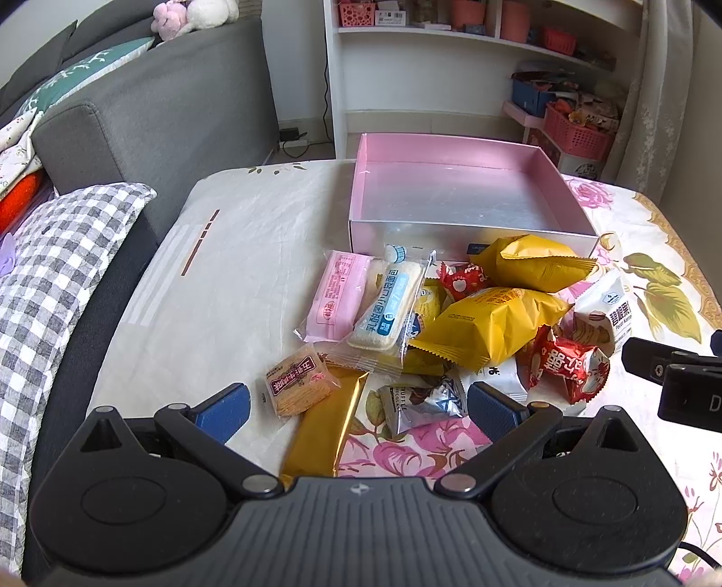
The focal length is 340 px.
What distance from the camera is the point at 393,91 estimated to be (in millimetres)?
1047

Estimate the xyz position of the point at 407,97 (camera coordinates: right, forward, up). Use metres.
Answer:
(0.185, 1.066, 0.778)

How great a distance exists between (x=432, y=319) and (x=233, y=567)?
0.763ft

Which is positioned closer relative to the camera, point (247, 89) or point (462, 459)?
point (462, 459)

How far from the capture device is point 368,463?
8.18 inches

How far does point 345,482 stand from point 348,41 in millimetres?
1241

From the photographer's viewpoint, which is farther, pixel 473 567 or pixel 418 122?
pixel 418 122

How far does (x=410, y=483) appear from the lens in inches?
2.39

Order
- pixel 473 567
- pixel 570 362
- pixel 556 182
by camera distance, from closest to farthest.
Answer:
pixel 473 567 → pixel 570 362 → pixel 556 182

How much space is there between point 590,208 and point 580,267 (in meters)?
0.263

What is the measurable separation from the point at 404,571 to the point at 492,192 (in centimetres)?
42.4

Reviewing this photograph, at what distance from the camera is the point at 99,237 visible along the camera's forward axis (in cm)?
30.4

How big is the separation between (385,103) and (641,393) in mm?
1221

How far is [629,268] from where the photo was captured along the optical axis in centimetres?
30.5

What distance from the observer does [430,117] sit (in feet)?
3.657

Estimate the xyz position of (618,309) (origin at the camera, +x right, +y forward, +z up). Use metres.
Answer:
(0.203, 0.205, -0.001)

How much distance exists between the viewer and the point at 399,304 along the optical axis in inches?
9.38

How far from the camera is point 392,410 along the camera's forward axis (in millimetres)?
222

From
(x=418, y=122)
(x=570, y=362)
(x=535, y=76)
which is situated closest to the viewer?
(x=570, y=362)

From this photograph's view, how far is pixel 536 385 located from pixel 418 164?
325 millimetres

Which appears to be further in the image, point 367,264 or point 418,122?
point 418,122

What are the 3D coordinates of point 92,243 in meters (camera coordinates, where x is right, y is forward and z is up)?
(-0.307, 0.295, 0.074)

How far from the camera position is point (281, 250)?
333mm
